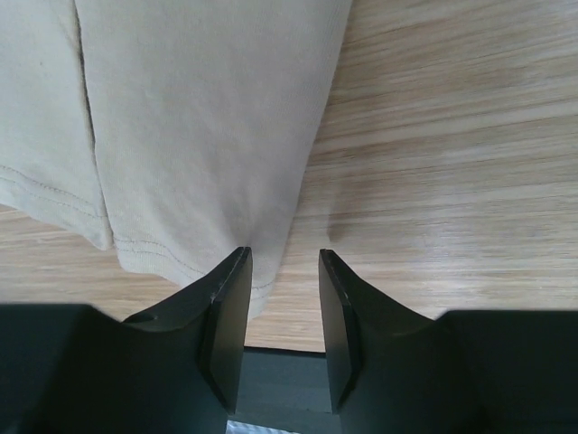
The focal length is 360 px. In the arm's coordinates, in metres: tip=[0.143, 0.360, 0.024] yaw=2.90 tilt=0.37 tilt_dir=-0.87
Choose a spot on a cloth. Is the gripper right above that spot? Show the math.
Cloth: pixel (161, 121)
Where the gripper would land: (293, 239)
Error right in the picture: about -0.054 m
Error up in the picture: about 0.051 m
Picture right, in the arm's axes = (cos(yaw), sin(yaw)) = (cos(2.90), sin(2.90)) = (-0.971, 0.239)
Picture up, in the arm's axes = (-sin(yaw), cos(yaw)) = (-0.239, -0.971)
Move = error right * picture right + error up * picture up = -0.054 * (-0.971, 0.239) + 0.051 * (-0.239, -0.971) = (0.040, -0.062) m
New position = tip + move = (0.143, 0.360) + (0.040, -0.062) = (0.183, 0.298) m
Distance to move = sqrt(0.040^2 + (-0.062)^2) = 0.074 m
Lined up (within 0.02 m)? 0.074 >= 0.02, so no
